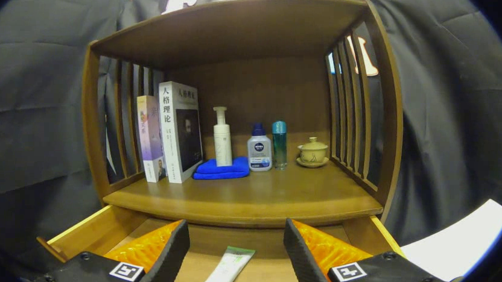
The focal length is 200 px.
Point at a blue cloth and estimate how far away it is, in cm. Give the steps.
Pixel: (209, 170)
Opposite edges: (196, 171), (248, 166)
Size in pixels = √((248 − 196)² + (171 − 166)²) = 52 px
True size ≈ 13.0 cm
Depth = focal length × true size ÷ size in pixels = 200 × 13.0 ÷ 52 = 50.0 cm
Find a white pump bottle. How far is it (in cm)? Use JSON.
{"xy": [222, 138], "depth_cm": 52.2}
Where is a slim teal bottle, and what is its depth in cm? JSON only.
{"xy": [278, 126], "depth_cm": 50.2}
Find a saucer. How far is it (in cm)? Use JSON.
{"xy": [305, 164], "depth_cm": 51.2}
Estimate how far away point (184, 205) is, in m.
0.328
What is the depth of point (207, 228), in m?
0.415
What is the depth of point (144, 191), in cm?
38.8
